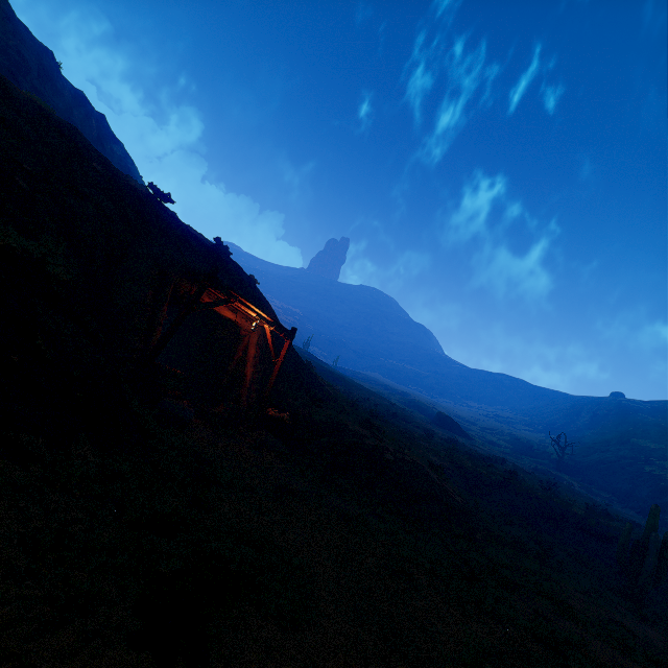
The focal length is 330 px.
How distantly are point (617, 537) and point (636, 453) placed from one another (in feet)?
147

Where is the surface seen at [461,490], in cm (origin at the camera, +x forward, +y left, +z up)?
(2009, -769, -939)

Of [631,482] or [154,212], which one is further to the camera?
[631,482]

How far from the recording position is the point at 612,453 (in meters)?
54.9

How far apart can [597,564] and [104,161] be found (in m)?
31.8

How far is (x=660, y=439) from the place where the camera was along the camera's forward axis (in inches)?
2261

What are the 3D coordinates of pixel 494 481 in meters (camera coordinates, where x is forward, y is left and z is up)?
(23.05, -11.06, -10.19)

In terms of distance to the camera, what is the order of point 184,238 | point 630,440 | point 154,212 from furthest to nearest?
point 630,440 → point 184,238 → point 154,212

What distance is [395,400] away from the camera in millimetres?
65188

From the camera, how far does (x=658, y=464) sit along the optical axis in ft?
161

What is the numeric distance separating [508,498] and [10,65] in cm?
4792

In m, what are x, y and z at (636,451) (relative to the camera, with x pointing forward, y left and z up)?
(53.72, -48.60, -18.89)

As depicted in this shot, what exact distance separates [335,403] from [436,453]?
9034mm

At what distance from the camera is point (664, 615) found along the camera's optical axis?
1378 centimetres

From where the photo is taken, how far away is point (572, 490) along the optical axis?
37906mm

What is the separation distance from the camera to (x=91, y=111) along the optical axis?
116 ft

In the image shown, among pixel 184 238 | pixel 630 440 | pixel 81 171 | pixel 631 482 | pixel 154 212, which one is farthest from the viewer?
pixel 630 440

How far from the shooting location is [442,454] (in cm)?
2344

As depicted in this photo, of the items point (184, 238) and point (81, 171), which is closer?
point (81, 171)

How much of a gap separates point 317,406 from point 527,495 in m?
16.9

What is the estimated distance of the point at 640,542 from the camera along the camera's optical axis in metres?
14.6

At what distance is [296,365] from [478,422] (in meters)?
68.1

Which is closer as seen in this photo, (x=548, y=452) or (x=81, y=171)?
(x=81, y=171)
